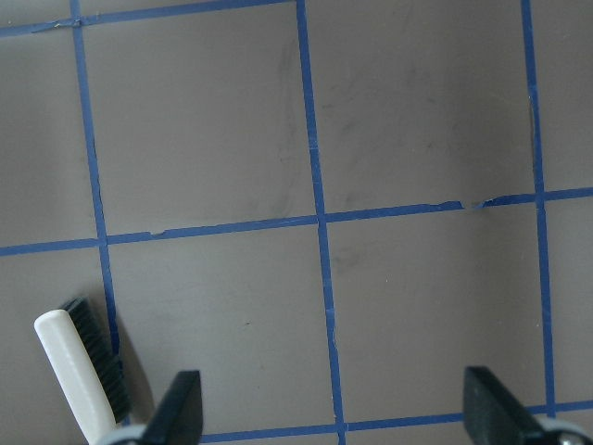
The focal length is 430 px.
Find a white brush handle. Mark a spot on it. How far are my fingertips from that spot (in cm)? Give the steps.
Where the fingertips would meet: at (331, 380), depth ≈ 16.0 cm
White brush handle: at (70, 362), depth ≈ 42.9 cm
Ahead = object depth − fingertip depth = 42.9 − 16.0 = 26.9 cm
Right of the fingertips ≈ -24.3 cm
Down from the fingertips ≈ 8.3 cm
Total distance = √(ahead² + right² + down²) = √(26.9² + (-24.3)² + 8.3²) = 37.2 cm
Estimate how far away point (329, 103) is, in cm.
45.7
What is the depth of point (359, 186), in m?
0.464
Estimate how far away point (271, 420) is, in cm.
48.7
